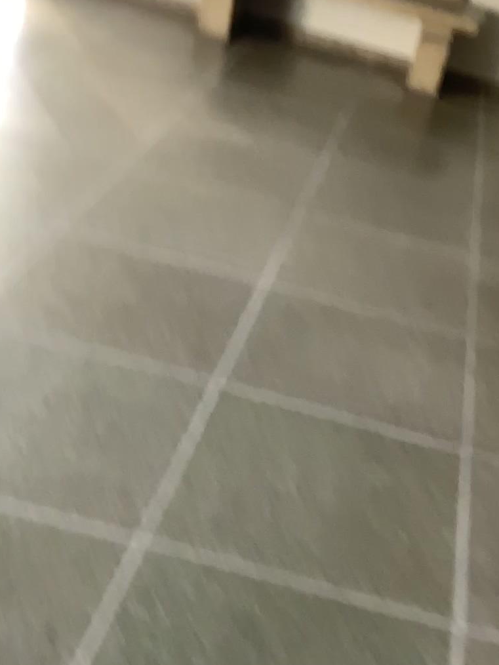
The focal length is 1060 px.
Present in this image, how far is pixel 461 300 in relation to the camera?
143 inches

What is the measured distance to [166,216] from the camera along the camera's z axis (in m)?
3.75

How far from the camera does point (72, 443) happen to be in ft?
8.17

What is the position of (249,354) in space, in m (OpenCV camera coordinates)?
(0.00, 0.06, 3.00)

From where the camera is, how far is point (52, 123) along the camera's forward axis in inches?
173

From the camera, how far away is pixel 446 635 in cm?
215

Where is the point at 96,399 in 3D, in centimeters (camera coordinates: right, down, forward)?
(-38, 17, 267)

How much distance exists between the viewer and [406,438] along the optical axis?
2776 millimetres

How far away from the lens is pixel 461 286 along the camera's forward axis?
12.3 ft

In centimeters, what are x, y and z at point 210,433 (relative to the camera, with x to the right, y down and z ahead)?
(-10, 25, 263)

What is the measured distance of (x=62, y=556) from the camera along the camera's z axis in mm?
2153

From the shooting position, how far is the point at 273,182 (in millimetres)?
4280
